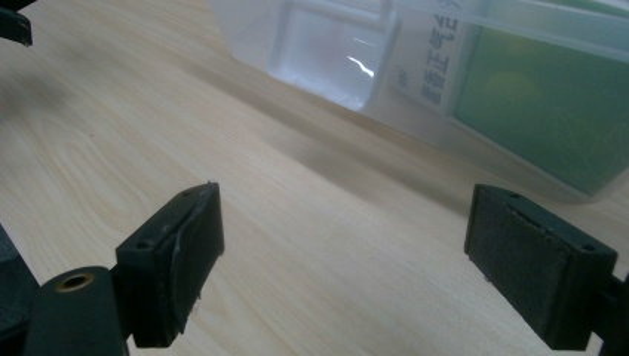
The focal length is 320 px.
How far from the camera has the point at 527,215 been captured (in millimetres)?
76

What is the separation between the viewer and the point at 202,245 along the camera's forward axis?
0.083m

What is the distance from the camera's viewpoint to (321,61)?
0.168 meters

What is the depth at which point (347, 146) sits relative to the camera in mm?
215

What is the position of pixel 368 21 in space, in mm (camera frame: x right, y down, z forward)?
(25, -70, 145)

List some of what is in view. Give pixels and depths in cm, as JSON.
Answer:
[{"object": "box wall", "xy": [327, 51], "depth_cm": 16.5}]

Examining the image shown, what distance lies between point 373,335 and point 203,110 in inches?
7.97

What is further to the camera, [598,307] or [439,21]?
[439,21]

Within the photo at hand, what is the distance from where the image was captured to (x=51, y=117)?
28.5cm

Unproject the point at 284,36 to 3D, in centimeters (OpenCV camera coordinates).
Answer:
(-1.7, -7.8, 17.8)

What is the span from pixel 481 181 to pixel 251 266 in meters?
0.141

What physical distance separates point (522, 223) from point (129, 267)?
8.8 centimetres

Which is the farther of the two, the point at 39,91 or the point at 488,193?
the point at 39,91

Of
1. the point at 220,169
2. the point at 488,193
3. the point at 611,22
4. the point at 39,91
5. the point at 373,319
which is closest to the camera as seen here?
the point at 488,193

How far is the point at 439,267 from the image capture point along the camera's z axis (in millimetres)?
165

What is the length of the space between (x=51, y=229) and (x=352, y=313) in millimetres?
208

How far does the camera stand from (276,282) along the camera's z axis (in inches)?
6.84

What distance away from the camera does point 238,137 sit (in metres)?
0.236
